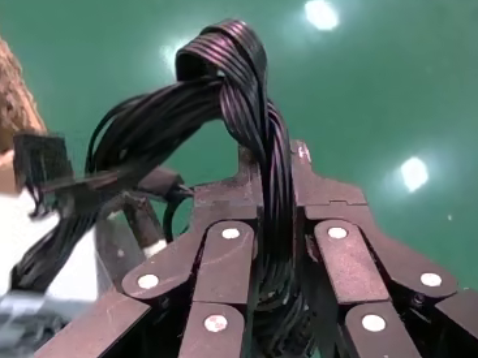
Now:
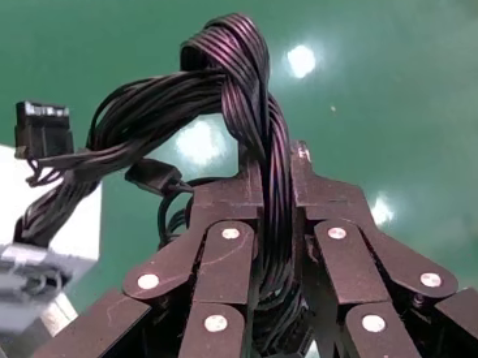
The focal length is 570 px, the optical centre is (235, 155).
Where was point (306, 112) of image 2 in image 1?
[419, 221]
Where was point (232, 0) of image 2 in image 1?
[345, 115]
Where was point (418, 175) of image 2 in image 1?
out of view
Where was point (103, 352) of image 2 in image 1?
on the gripper
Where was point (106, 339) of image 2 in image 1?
on the gripper
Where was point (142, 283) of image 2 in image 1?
on the gripper
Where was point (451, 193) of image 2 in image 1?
out of view
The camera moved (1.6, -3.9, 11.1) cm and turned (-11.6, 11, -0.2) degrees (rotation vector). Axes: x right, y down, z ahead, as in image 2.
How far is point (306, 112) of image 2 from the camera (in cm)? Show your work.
Same point in image 1: (419, 221)
Lens distortion: small
Corrected for the turn = (419, 221) rotated by (11.6, -11, 0.2) degrees = (303, 105)
Parallax in y = 105 − 112 = -7 px, too small to triangulate
Depth by eye ≈ 223.1 cm
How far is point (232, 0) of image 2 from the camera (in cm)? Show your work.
Same point in image 1: (345, 115)
Lens distortion: small
Corrected for the turn = (345, 115) rotated by (11.6, -11, 0.2) degrees = (236, -3)
Parallax in x = 236 − 232 = 4 px, too small to triangulate
Depth by eye ≈ 201.6 cm
